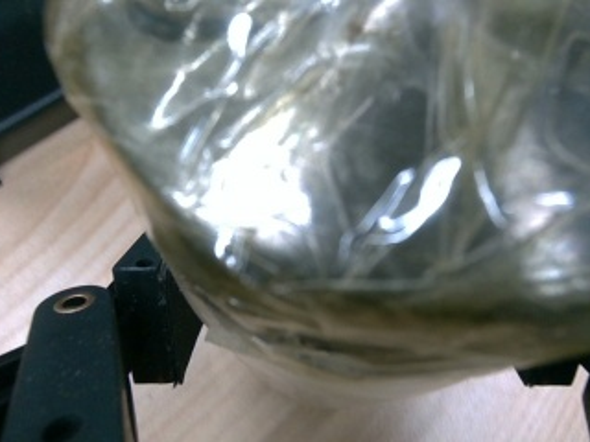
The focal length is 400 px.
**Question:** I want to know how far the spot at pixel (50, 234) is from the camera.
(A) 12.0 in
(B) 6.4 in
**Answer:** B

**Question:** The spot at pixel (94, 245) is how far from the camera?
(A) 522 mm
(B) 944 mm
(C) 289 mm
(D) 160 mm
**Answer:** D

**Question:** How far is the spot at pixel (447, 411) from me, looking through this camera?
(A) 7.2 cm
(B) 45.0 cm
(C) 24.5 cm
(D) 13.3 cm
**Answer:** D

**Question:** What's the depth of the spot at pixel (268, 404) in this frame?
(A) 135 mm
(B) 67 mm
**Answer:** A

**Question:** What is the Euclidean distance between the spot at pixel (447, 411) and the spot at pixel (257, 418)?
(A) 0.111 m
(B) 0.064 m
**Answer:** B

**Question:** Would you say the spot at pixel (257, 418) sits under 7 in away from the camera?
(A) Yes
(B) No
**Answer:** A

